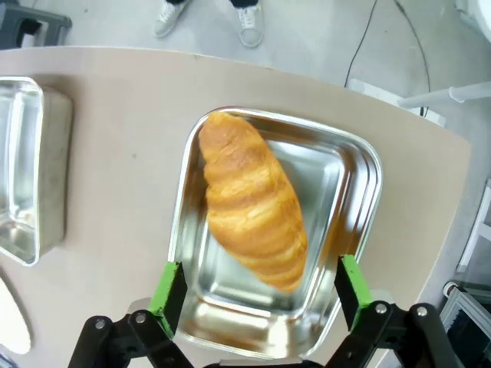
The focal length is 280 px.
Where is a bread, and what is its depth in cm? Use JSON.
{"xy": [255, 215], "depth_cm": 15.2}
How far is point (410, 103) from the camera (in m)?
0.816
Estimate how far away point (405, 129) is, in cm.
20.0
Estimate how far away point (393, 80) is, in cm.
93.5
